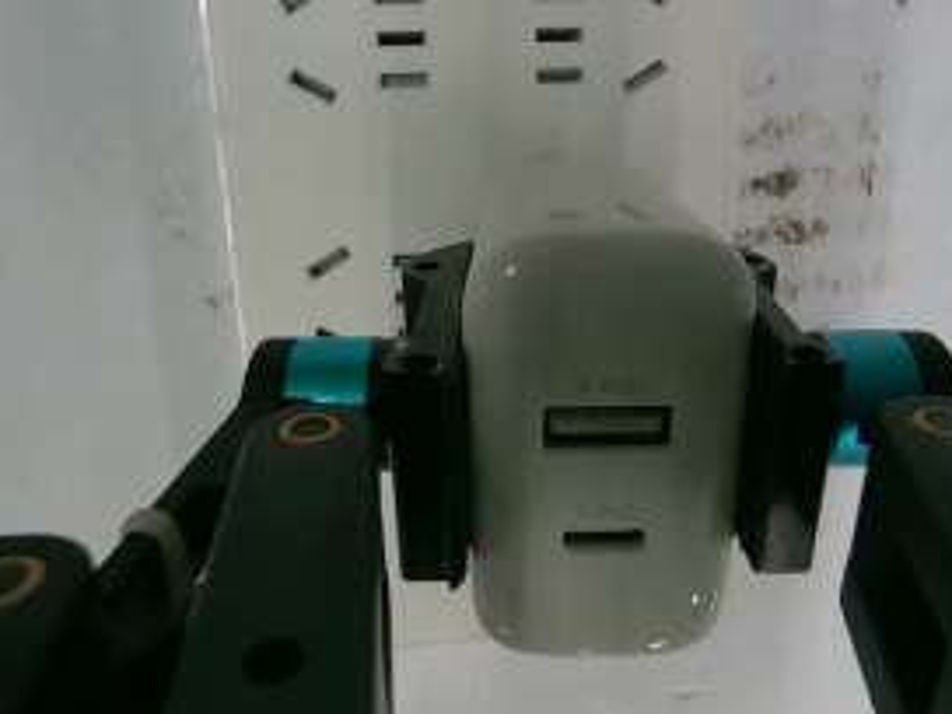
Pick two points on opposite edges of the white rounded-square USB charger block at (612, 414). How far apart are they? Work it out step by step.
Real span ≈ 3.0 cm
Edge pixels: (475, 401), (740, 427)
Span in the image = √((740 - 475)² + (427 - 401)²) = 266 px
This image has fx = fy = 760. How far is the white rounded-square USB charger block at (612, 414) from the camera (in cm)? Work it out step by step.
Depth = focal length × real span / span in the image = 760 × 3.0 / 266 = 8.6 cm
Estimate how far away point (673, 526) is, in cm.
9.0
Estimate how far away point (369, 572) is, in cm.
5.7
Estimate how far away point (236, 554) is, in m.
0.058
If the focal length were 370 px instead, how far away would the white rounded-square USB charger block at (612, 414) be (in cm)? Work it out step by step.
Depth = focal length × real span / span in the image = 370 × 3.0 / 266 = 4.2 cm
